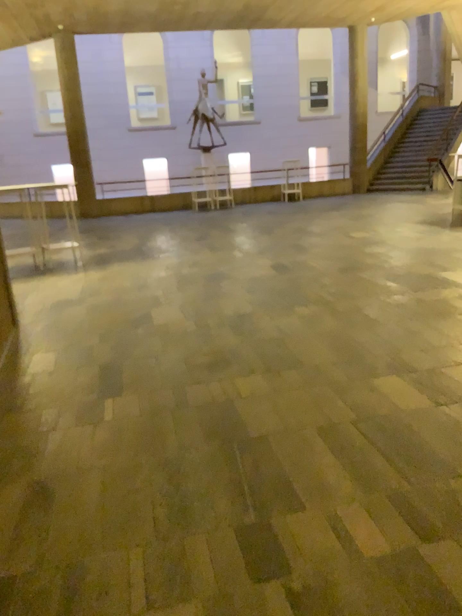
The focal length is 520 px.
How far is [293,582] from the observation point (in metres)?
1.75

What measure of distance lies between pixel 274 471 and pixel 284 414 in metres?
0.54

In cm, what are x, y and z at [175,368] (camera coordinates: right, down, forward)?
(-38, 47, 360)

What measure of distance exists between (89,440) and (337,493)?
52.0 inches

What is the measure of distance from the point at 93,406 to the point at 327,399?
1.39 metres

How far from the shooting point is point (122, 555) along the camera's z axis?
6.29ft

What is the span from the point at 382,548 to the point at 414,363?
1783mm

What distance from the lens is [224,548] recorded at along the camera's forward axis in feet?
6.28

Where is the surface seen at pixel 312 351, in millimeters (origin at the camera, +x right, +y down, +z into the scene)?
(600, 363, 3752)

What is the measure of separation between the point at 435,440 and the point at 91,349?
2.64 metres

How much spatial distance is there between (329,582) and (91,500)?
3.50 feet

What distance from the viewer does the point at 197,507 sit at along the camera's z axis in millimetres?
2152

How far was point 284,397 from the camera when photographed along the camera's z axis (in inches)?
121

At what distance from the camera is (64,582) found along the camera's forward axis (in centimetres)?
182

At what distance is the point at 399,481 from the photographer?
2221 mm

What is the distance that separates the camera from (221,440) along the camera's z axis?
2650 mm

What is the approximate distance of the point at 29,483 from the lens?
7.90ft

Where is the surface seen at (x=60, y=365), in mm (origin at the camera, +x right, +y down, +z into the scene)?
(-1245, 473, 3799)
